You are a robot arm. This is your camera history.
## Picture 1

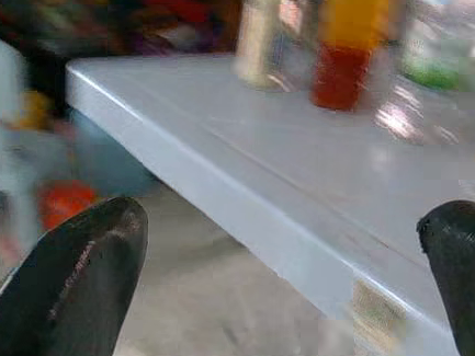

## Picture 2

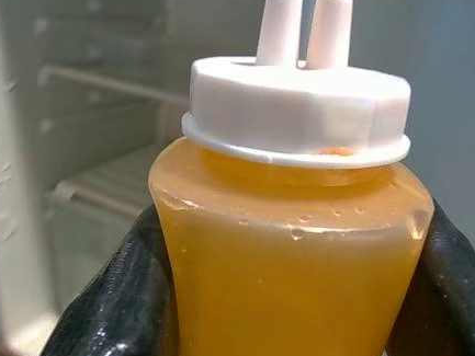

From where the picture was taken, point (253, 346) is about 6.7 centimetres away.
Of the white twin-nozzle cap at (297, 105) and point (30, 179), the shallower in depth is the white twin-nozzle cap at (297, 105).
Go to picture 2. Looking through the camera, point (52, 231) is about 64.0 centimetres away.
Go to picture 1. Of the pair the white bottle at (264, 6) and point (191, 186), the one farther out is the white bottle at (264, 6).
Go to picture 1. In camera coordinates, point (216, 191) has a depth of 31.4 centimetres.
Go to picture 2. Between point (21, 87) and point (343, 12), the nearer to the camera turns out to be point (343, 12).
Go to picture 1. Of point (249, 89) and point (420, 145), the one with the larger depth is point (249, 89).
